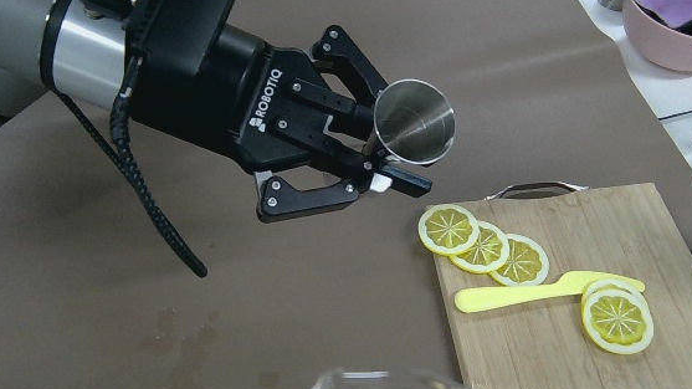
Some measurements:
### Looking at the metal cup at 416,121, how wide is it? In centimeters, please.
Approx. 5.4 centimeters

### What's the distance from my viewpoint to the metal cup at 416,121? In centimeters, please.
Approx. 37.6 centimeters

